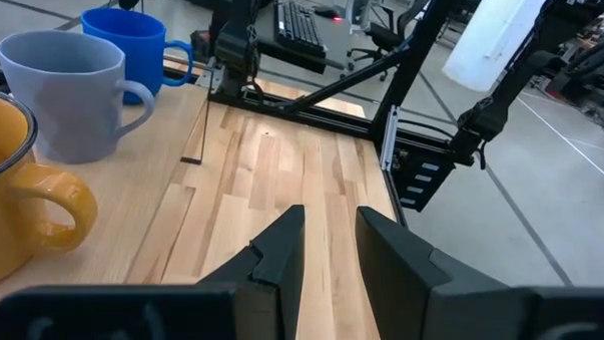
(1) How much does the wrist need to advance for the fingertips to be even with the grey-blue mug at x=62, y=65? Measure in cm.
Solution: 22.4
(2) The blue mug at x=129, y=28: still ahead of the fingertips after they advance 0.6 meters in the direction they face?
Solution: nope
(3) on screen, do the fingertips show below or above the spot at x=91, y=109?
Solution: below
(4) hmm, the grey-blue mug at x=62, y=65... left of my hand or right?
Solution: left
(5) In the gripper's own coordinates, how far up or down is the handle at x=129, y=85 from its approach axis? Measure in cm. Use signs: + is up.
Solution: 2.1
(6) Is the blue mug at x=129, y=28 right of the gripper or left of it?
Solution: left
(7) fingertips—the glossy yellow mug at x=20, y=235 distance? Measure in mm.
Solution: 213
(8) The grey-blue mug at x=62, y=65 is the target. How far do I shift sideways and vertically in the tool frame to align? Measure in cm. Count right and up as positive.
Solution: (-24.1, 3.8)
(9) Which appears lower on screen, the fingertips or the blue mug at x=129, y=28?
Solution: the fingertips
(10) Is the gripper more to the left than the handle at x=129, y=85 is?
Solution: nope
